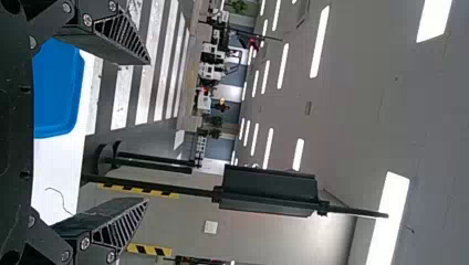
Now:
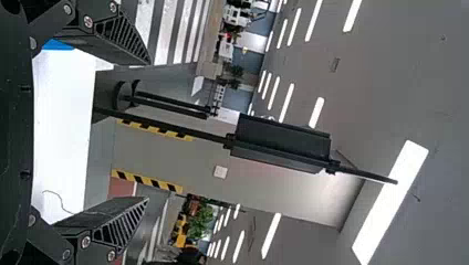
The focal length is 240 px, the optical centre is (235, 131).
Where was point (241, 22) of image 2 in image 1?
[216, 76]
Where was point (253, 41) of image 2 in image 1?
[229, 92]
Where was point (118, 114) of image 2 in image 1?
[99, 178]
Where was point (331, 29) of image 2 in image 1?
[299, 76]
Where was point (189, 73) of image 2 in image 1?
[170, 128]
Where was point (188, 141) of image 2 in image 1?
[174, 199]
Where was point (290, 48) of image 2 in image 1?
[264, 95]
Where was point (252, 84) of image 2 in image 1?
[232, 132]
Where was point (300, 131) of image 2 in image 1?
[285, 176]
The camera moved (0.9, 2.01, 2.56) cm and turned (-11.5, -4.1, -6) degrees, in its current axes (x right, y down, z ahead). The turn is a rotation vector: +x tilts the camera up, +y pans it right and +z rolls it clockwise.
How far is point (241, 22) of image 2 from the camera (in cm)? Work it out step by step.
Same point in image 1: (216, 76)
Lens distortion: small
Corrected for the turn = (216, 76) rotated by (11.5, 4.1, 6) degrees = (241, 21)
Parallax in y = 21 − 22 = -1 px, too small to triangulate
Estimated depth ≈ 815.3 cm
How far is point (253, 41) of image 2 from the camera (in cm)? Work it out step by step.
Same point in image 1: (229, 92)
Lens distortion: small
Corrected for the turn = (229, 92) rotated by (11.5, 4.1, 6) degrees = (253, 41)
Parallax in x = 253 − 253 = 0 px, too small to triangulate
Estimated depth ≈ 1056.5 cm
